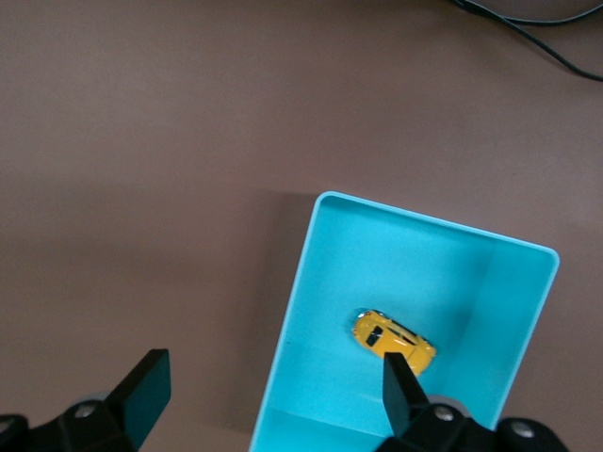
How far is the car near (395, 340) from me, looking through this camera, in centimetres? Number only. 44
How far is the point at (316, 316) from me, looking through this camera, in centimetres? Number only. 47
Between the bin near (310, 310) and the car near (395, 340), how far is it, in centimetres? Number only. 11
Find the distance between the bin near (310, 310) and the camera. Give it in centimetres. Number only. 47
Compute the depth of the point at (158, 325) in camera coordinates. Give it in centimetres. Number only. 48
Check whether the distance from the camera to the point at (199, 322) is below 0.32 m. no
